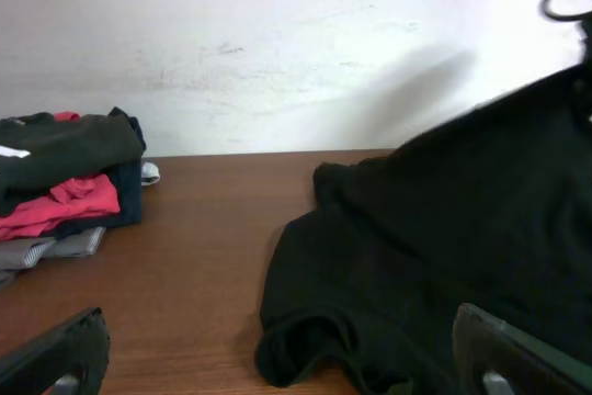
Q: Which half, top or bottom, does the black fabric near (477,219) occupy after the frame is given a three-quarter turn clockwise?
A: top
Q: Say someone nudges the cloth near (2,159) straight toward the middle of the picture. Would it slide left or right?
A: right
